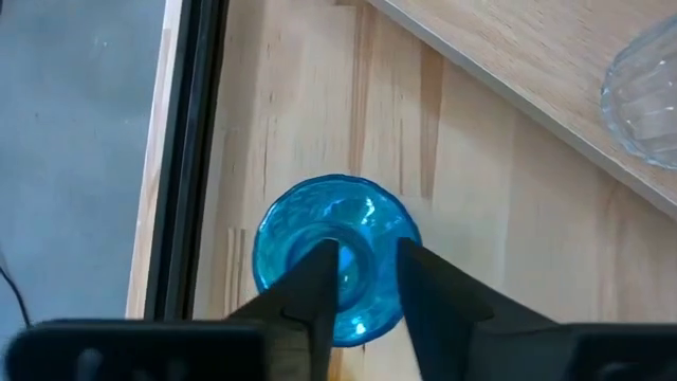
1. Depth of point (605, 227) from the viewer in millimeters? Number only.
186
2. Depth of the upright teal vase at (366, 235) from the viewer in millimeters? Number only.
108
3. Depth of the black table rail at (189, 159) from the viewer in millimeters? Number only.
195
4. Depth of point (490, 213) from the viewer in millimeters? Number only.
192
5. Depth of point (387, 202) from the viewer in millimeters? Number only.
113
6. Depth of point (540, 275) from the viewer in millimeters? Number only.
188
